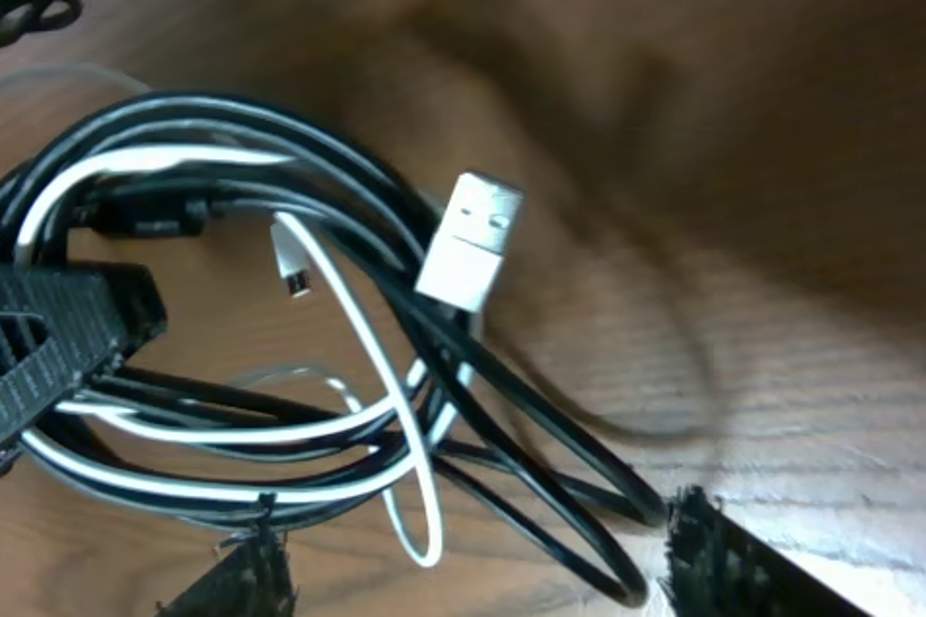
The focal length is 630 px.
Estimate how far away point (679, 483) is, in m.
0.17
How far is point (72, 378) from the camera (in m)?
0.12
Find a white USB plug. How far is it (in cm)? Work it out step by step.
Pixel: (469, 240)
Edge pixels: (437, 229), (503, 254)
Size in pixels = √((503 − 437)² + (254 − 229)²) = 71 px
Real size ≈ 1.4 cm
Distance = focal length × real size / size in pixels = 630 × 1.4 / 71 = 12.4 cm
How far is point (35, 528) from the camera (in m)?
0.39
